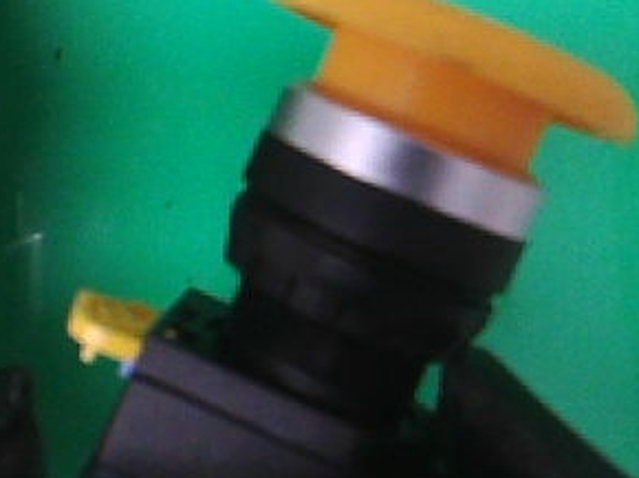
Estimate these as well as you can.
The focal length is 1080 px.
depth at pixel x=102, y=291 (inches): 7.7
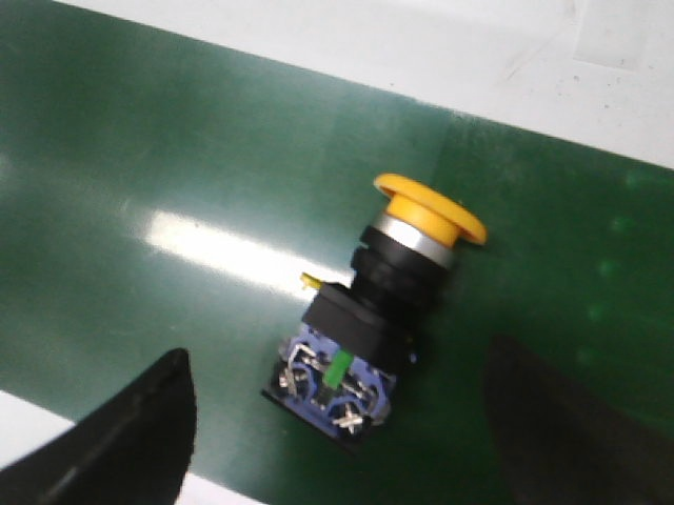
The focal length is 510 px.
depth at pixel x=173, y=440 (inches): 4.0
